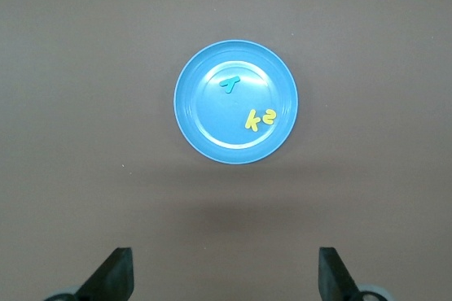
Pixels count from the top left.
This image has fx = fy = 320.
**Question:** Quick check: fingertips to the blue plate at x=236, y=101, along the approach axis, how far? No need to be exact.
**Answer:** 366mm

